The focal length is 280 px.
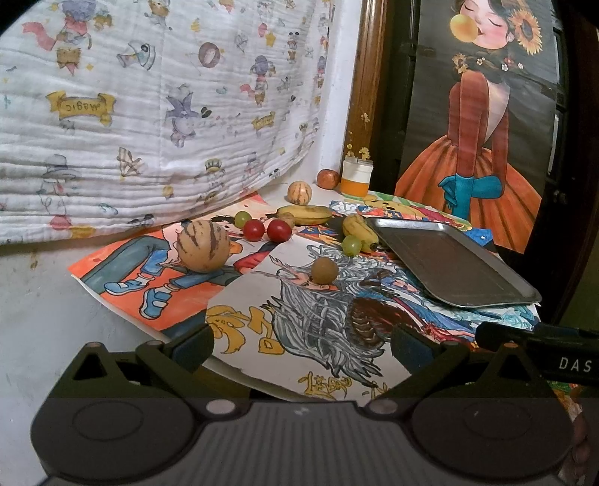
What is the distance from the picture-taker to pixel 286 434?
5.0 centimetres

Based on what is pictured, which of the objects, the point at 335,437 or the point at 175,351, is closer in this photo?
the point at 335,437

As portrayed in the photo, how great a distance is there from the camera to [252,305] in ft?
0.713

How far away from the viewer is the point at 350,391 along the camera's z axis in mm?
146

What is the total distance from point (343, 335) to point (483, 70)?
1100mm

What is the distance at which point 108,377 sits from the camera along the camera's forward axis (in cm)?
6.1

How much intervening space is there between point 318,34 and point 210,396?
72.7 cm

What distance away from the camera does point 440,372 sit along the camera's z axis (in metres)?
0.072

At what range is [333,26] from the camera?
1.987 ft

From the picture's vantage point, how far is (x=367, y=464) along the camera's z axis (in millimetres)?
40

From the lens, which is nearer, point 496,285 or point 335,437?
point 335,437

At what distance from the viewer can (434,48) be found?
0.722m

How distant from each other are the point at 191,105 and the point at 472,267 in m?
0.456

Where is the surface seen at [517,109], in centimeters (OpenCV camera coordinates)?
(80.1, -55.4, 67.8)

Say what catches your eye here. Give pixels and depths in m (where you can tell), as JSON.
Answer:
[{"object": "small striped melon", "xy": [300, 193], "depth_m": 0.561}, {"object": "small brown fruit", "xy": [324, 270], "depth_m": 0.270}, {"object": "orange band", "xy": [356, 180]}, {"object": "large striped melon", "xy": [203, 246], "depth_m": 0.238}, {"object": "empty metal tray", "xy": [449, 262], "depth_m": 0.386}, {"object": "red apple", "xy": [328, 178], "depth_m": 0.770}]

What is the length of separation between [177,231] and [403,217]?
44.4 cm

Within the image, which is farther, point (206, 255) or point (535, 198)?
point (535, 198)

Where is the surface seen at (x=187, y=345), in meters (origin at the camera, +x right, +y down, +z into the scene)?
(-0.047, 0.036, 0.104)
